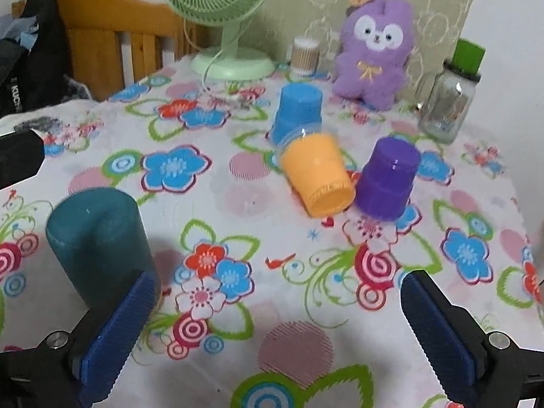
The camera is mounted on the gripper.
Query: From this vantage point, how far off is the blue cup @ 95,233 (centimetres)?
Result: 15.9
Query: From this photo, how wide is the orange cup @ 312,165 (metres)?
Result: 0.061
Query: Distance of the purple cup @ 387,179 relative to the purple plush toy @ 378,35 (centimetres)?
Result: 33.7
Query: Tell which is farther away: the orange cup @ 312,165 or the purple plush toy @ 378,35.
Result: purple plush toy
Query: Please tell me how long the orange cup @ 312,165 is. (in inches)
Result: 3.8
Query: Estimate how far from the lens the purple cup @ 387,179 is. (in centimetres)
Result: 31.7
